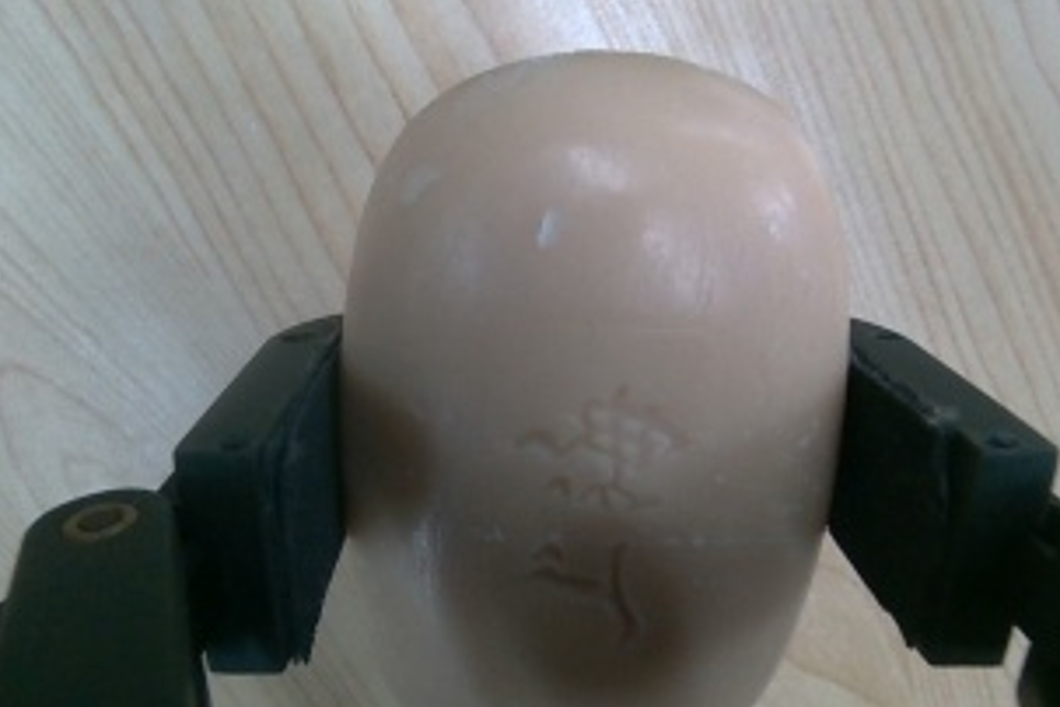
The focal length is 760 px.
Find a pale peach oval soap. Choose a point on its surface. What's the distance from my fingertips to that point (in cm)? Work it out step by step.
Where the fingertips would meet: at (597, 390), depth ≈ 11.2 cm
Pale peach oval soap: at (596, 313), depth ≈ 7.3 cm
Forward = object depth - fingertip depth = 7.3 - 11.2 = -3.9 cm
Right of the fingertips ≈ -0.3 cm
Down from the fingertips ≈ -1.0 cm
Straight-line distance = √(forward² + right² + down²) = √((-3.9)² + (-0.3)² + (-1.0)²) = 4.0 cm
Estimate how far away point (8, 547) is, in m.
0.15
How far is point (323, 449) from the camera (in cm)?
8.3
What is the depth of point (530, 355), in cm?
7.4
